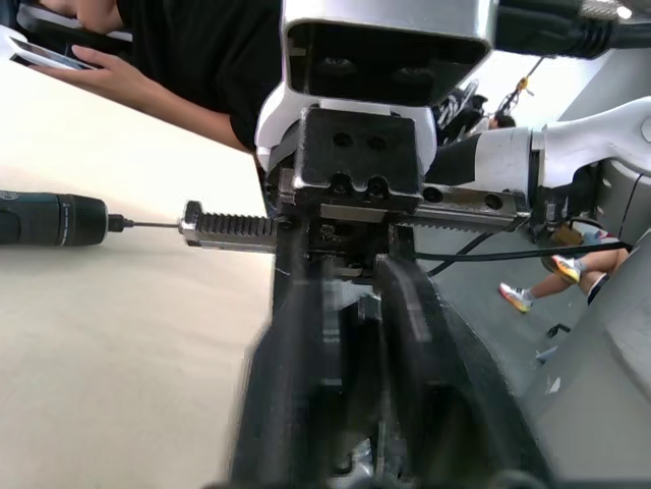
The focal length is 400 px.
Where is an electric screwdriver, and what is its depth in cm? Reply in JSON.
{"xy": [53, 219], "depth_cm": 26.6}
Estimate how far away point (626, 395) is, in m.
0.214
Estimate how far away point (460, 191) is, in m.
0.130
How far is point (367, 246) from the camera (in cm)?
13.2
